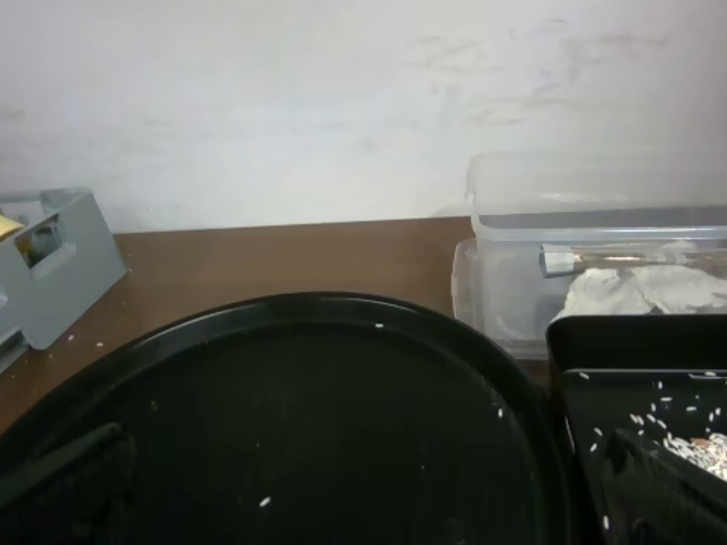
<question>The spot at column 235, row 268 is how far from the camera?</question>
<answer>554 mm</answer>
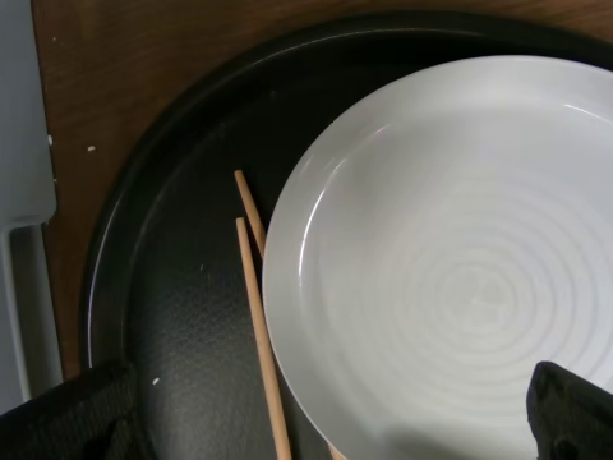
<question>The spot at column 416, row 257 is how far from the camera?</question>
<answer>181 mm</answer>
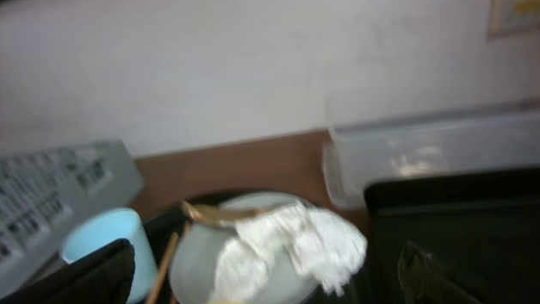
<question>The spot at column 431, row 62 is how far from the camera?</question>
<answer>540 mm</answer>
